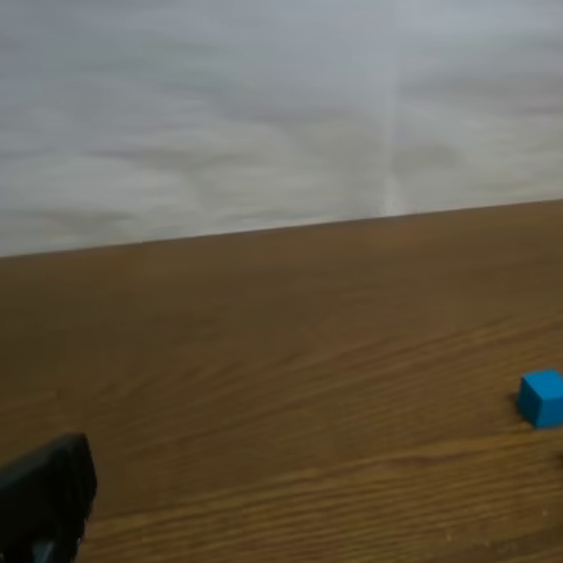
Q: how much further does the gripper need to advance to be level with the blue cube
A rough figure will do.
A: 21 centimetres
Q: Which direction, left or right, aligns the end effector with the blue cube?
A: right
